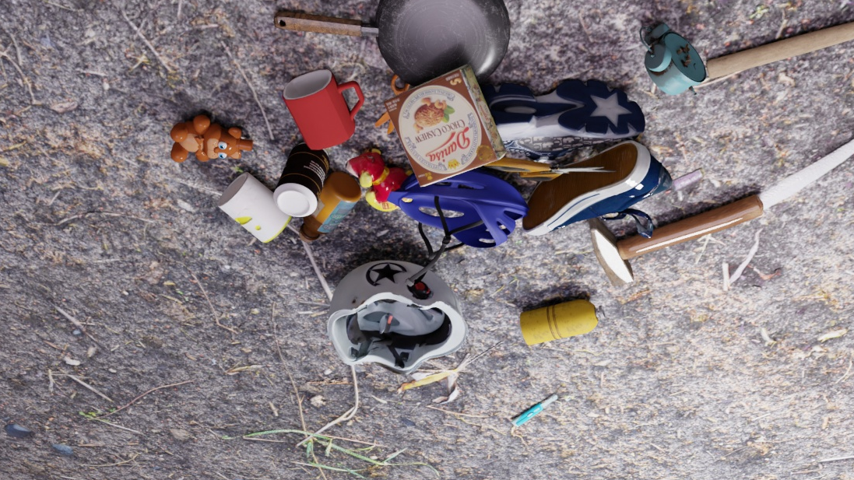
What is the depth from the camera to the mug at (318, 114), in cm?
112.9
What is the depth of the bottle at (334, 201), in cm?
128.7
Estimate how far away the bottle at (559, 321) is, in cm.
144.4
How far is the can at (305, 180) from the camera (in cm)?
119.8
